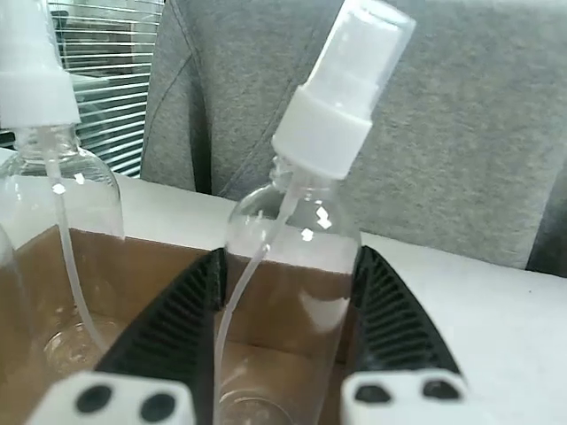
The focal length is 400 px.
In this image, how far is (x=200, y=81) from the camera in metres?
0.383

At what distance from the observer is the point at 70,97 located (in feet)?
0.431

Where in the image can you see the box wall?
(134, 260)

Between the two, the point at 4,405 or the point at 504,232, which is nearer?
the point at 4,405

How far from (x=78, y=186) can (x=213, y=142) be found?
24.9 cm

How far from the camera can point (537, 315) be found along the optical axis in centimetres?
24.3

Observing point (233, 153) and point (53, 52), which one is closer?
point (53, 52)

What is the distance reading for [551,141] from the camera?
241 mm

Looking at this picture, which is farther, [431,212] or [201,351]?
[431,212]

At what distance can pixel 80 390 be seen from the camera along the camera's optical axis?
0.072 m

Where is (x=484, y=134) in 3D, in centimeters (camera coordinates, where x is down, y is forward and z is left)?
(-5.0, 25.3, -12.1)

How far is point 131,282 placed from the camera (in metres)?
0.184

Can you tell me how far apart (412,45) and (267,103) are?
121 mm

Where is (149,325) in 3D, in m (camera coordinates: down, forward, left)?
(0.026, 0.093, 0.033)

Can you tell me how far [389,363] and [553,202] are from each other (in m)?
0.239

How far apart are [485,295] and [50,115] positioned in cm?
25.4

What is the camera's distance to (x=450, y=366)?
0.268 feet

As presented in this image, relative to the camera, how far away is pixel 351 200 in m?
0.306
